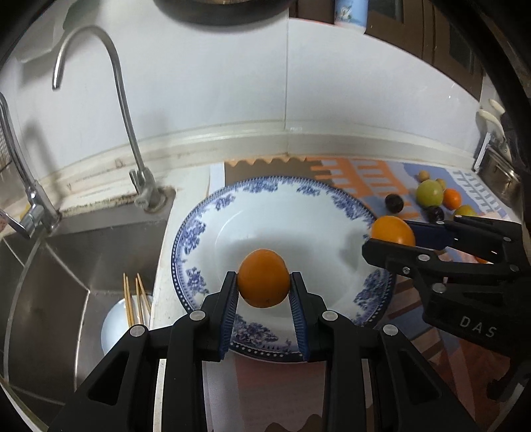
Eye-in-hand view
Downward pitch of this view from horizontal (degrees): 43°
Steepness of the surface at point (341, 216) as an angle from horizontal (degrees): 10°
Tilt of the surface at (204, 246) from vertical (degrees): 75°
